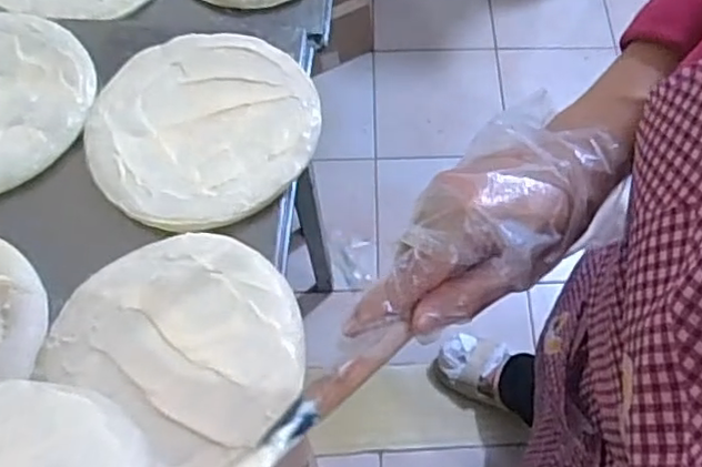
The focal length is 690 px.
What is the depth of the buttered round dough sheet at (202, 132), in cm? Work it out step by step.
Edges: (83, 132), (320, 132)
True span ≈ 21.7 cm
Apparent span = 320 − 83 = 237 px
Depth = focal length × true span / apparent span = 690 × 21.7 / 237 = 63.2 cm
